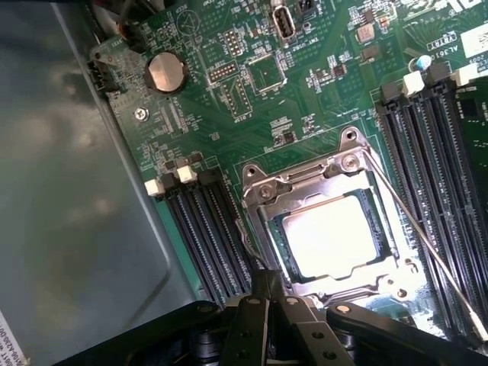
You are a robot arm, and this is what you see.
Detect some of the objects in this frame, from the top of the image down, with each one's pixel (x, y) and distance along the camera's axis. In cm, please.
metal USB port: [283, 20]; 13.9 cm
green motherboard: [275, 86]; 15.8 cm
silver screw: [141, 114]; 17.2 cm
black RAM slot: [393, 127]; 15.0 cm
silver screw: [350, 163]; 15.4 cm
silver screw: [265, 191]; 16.6 cm
black RAM slot: [203, 213]; 17.8 cm
silver screw: [343, 309]; 9.8 cm

